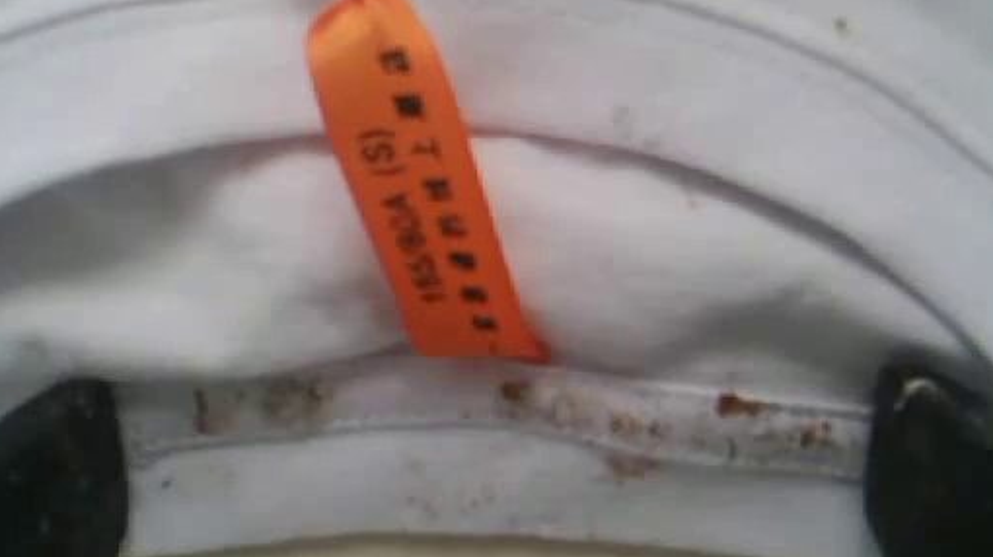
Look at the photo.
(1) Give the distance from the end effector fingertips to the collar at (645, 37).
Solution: 5.3 cm in a straight line.
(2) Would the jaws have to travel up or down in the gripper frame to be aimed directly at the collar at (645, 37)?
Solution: Go up.
